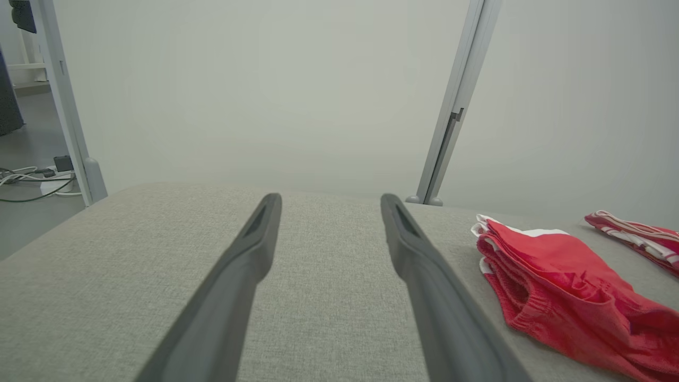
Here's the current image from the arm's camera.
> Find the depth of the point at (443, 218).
It's roughly 42.4 centimeters from the lens.
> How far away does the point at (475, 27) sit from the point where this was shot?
It's 58.3 centimeters away.
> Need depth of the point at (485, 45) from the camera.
It's 59.7 centimeters away.
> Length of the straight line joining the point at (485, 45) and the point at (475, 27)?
Approximately 4.8 centimeters.
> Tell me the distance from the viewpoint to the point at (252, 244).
Roughly 7.9 centimeters from the viewpoint.
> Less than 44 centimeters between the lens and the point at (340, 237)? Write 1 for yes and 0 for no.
1
